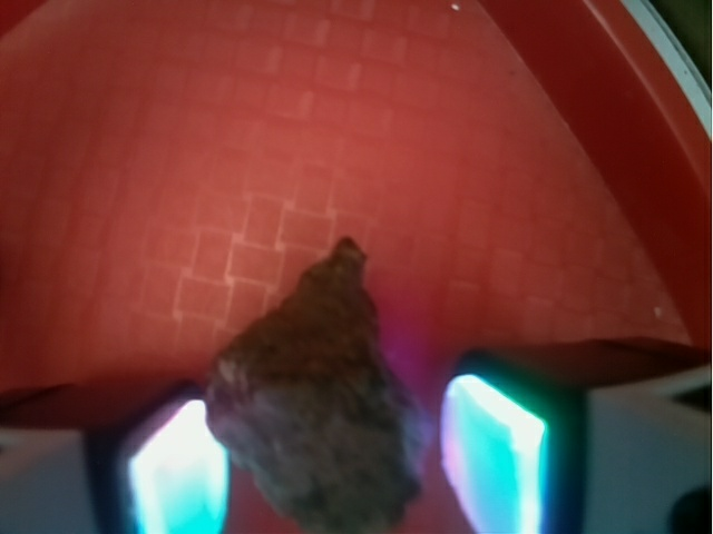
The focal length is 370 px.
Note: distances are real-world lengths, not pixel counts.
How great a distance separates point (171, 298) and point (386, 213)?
0.049m

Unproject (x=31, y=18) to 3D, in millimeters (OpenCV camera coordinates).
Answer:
(-74, -61, 76)

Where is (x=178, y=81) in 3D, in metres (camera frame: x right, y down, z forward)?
(-0.035, -0.042, 0.078)

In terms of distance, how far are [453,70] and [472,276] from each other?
4.7 cm

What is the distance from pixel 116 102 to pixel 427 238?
74 millimetres

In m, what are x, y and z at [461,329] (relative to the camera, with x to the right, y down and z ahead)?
(0.027, 0.012, 0.079)

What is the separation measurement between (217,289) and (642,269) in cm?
9.8

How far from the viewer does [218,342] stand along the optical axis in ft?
0.249

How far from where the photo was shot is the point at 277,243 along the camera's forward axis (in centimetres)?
7.8

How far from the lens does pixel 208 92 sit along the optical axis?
78 millimetres

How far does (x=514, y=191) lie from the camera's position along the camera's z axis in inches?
3.21

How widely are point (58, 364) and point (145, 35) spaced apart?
0.075m

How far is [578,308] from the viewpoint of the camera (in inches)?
3.19

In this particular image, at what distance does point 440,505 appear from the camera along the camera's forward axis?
0.252 feet

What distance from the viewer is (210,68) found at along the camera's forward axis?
7.9 cm

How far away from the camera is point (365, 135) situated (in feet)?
0.263

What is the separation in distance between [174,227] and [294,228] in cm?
2.5

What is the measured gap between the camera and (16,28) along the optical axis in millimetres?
76
